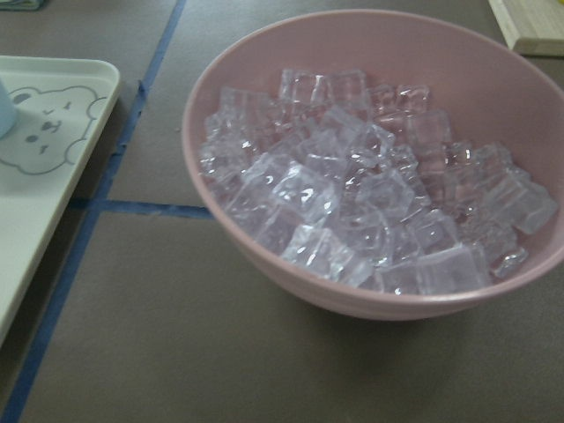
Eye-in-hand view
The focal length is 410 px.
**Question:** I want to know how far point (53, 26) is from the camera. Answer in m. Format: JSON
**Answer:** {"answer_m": 0.425}

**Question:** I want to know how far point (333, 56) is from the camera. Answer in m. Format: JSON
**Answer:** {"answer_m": 0.274}

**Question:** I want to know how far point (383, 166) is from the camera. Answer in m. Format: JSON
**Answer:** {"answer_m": 0.235}

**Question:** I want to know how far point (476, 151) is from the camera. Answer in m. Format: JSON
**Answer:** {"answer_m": 0.253}

